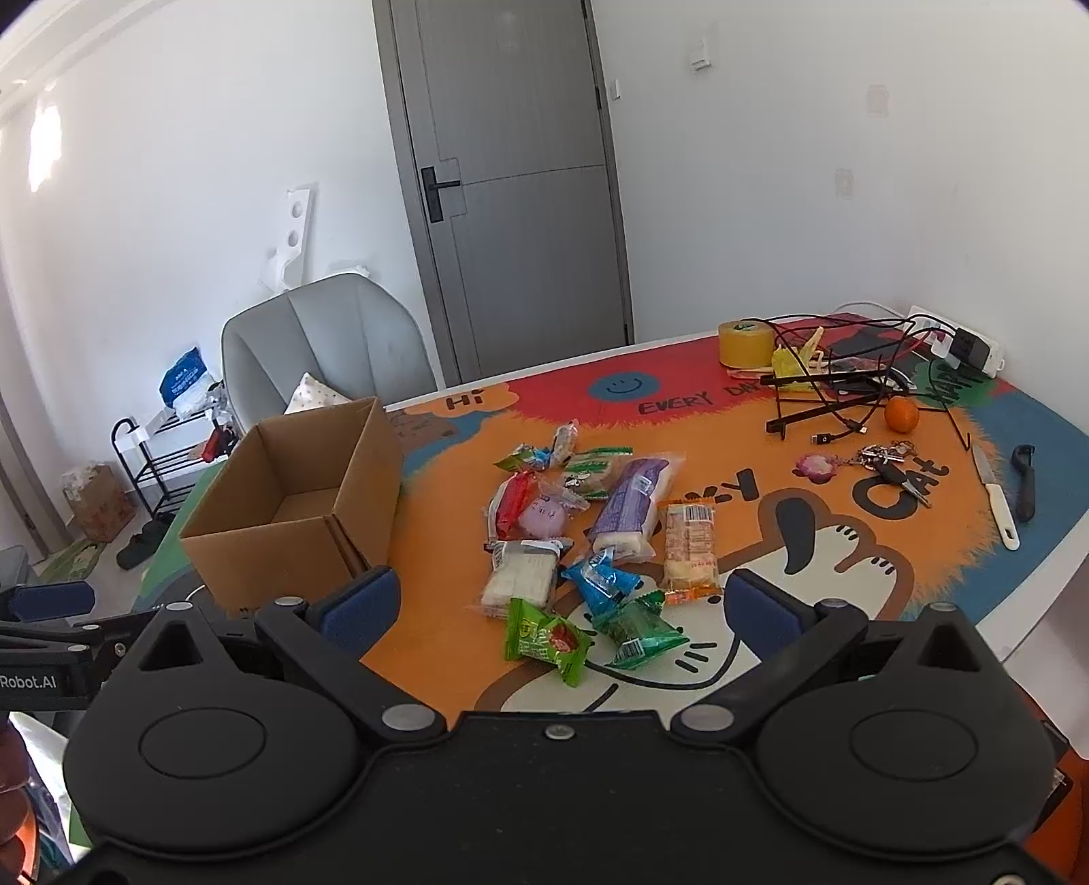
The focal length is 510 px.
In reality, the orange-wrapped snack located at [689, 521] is 0.04 m wide.
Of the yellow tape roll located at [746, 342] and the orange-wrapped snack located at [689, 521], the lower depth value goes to the orange-wrapped snack.
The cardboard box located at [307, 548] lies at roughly 0.33 m from the camera.
